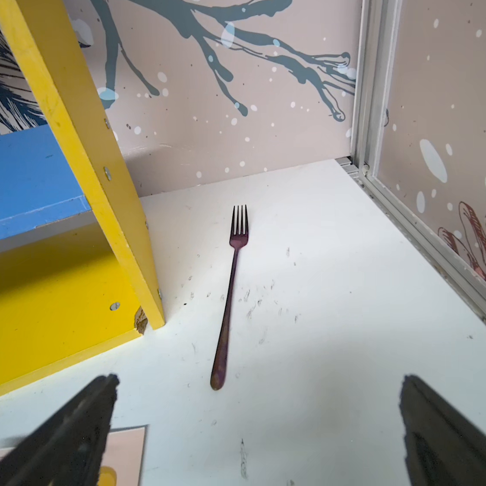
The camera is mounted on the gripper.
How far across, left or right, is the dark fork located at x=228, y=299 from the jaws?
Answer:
left by 2.7 centimeters
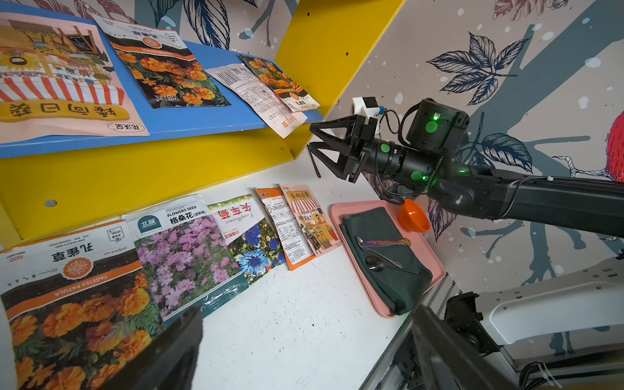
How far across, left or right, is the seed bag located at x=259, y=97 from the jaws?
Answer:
left by 8.8 centimeters
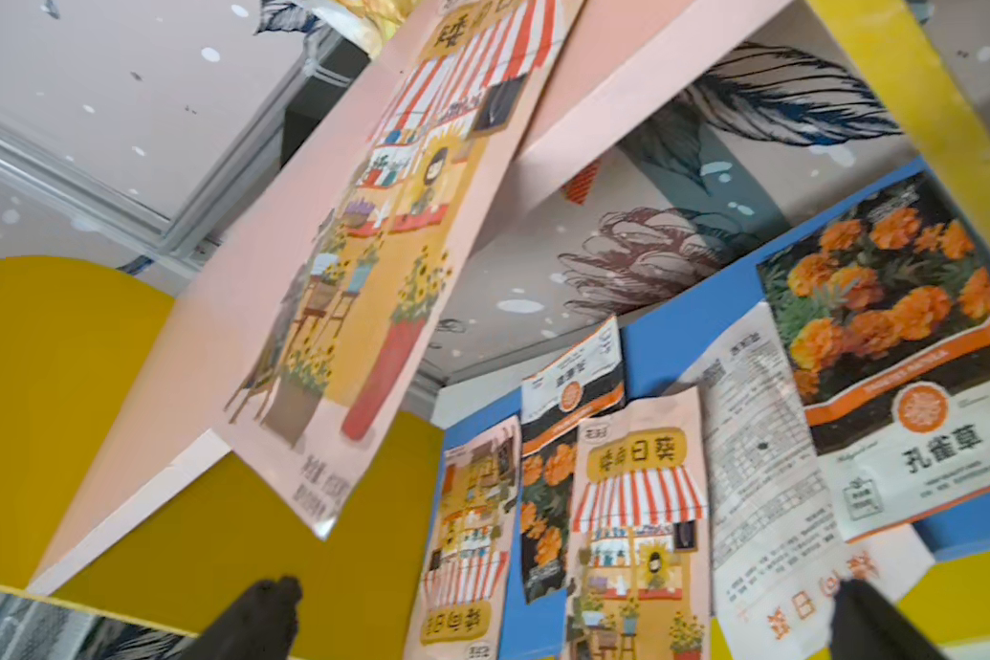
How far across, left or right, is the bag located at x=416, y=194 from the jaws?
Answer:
left by 3.7 centimeters
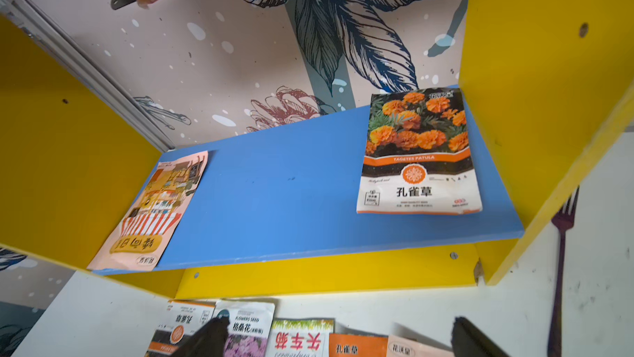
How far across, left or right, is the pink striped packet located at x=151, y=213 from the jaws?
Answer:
left by 25.5 centimeters
